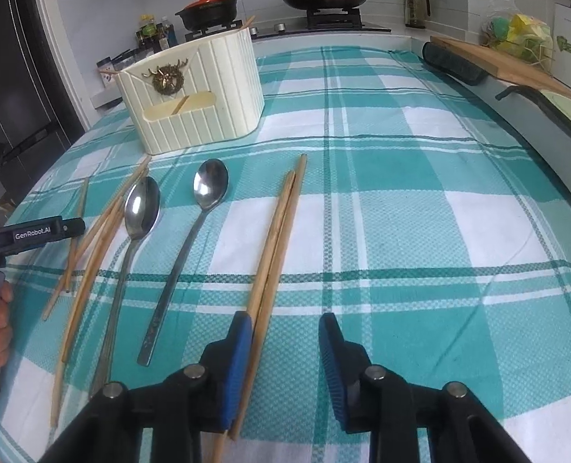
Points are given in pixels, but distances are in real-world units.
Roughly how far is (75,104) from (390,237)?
3.317ft

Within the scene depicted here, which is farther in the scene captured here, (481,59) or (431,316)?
(481,59)

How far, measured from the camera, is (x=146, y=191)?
226 millimetres

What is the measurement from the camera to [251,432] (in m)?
0.105

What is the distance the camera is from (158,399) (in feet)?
0.198

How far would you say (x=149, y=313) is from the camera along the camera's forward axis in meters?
0.161

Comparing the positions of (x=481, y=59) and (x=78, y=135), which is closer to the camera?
(x=481, y=59)

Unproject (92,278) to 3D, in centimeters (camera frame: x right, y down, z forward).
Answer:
(-16.1, 3.7, 18.6)

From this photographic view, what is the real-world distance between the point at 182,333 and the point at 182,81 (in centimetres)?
25.1

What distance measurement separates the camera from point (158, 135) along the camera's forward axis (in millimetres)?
304

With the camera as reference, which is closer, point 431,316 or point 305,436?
point 305,436

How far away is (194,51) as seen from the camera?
9.00 inches

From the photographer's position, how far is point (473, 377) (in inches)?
4.01

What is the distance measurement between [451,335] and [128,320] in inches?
7.93

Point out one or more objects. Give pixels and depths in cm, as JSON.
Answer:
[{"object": "spoons", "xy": [211, 186], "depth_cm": 22.5}, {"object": "cream holder", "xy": [194, 102], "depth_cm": 27.4}]

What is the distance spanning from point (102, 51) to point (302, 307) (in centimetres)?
115.5

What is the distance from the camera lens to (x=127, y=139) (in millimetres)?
403

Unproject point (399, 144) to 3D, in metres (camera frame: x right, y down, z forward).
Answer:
(0.116, -0.089, 0.254)
